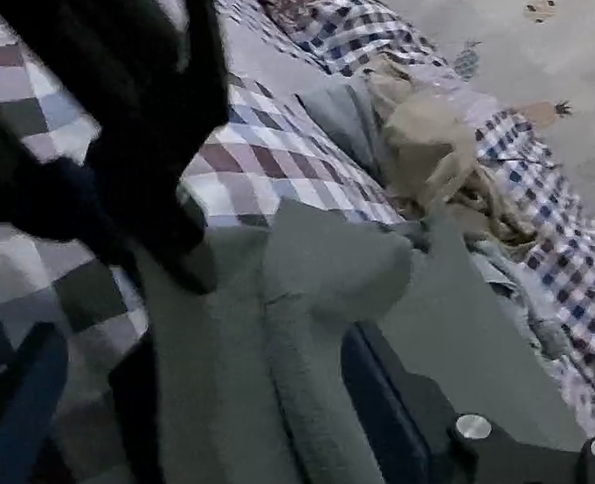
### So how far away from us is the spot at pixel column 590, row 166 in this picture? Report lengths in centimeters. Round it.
about 127 cm

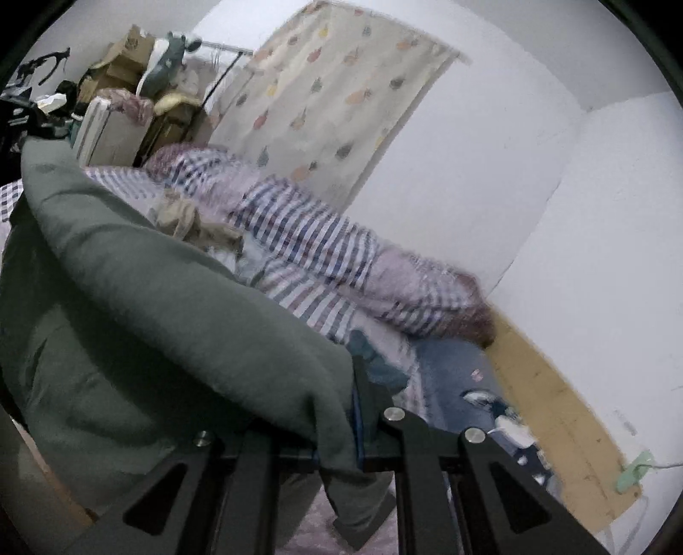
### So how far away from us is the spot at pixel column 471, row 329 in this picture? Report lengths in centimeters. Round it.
about 110 cm

